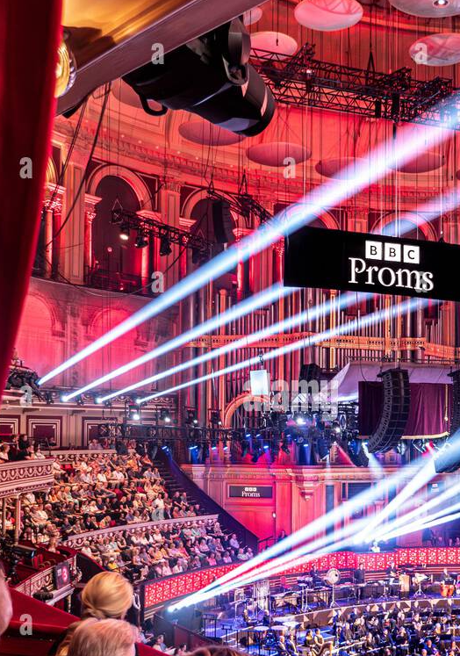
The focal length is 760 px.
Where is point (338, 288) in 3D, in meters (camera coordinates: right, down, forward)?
(0.74, -0.26, 5.24)

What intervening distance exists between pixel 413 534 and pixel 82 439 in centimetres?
1153

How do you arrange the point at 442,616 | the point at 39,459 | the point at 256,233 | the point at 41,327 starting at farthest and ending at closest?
the point at 256,233 → the point at 41,327 → the point at 442,616 → the point at 39,459

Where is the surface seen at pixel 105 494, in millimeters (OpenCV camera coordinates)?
(-3115, 4188, 18919)

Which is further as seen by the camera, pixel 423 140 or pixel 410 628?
pixel 423 140

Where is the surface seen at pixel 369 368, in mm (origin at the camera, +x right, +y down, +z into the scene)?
(3962, 1151, 21421)

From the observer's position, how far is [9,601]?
7.31 feet

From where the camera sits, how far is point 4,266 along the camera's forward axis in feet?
7.60

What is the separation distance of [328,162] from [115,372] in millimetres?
8683

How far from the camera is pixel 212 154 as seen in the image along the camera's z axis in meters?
27.2

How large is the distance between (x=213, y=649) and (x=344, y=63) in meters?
26.3

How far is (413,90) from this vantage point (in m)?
20.4

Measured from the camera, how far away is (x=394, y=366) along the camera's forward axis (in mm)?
20381

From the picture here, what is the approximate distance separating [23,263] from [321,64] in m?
17.5

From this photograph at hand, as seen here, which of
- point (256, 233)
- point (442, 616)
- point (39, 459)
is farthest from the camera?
point (256, 233)

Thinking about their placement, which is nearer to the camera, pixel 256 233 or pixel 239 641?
pixel 239 641

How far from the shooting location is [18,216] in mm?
2383

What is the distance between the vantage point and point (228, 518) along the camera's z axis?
22939mm

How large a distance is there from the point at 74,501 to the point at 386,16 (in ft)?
61.2

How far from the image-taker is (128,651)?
2706 mm

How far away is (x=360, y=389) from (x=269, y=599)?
6281 millimetres

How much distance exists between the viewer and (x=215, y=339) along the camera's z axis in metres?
25.6

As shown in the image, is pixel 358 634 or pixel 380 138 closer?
pixel 358 634
